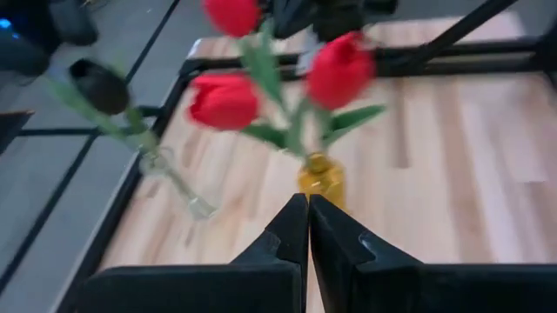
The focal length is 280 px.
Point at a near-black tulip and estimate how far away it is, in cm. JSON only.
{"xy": [101, 86], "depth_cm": 19.8}
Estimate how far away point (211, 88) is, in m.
0.160
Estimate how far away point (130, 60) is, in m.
2.484
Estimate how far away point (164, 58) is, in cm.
239.5
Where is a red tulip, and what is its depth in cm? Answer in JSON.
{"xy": [223, 109], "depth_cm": 16.4}
